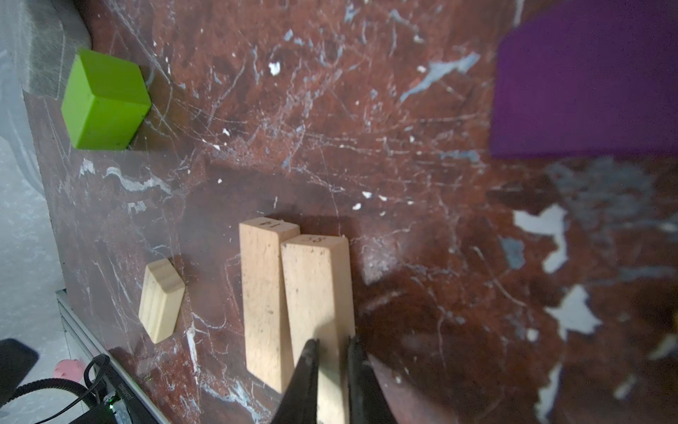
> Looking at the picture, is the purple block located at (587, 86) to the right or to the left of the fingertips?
right
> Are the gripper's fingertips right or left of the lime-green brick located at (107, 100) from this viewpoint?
right
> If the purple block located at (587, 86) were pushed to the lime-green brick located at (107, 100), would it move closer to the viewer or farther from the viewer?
farther
